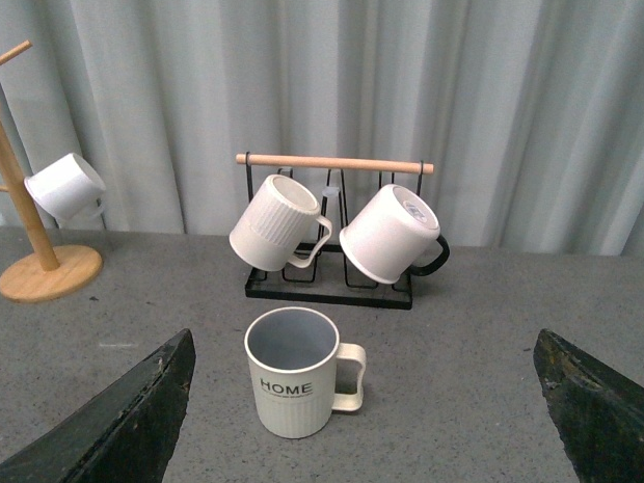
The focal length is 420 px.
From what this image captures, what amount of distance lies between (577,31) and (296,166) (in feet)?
1.368

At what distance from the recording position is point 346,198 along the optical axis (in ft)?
1.941

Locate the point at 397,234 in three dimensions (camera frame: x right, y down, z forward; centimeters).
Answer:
(8.3, -0.8, 45.6)

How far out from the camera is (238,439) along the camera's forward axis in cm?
38.1

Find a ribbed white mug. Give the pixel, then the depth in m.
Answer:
[275, 224], 0.479 m

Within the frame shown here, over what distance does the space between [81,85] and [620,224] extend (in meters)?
0.846

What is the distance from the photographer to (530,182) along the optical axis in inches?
26.26

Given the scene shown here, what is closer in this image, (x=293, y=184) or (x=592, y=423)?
(x=592, y=423)

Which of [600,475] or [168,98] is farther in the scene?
[168,98]

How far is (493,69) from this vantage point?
1.851 ft

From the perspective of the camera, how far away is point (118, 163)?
2.104ft

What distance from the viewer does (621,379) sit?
7.9 centimetres

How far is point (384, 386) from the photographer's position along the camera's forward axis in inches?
17.06

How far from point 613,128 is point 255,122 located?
1.697 feet

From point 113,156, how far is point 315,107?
0.317 meters

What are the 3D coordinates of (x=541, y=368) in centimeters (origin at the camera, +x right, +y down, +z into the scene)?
(5.2, 3.0, 9.6)

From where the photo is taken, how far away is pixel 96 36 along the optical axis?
0.532 metres

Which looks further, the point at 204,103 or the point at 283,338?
the point at 204,103
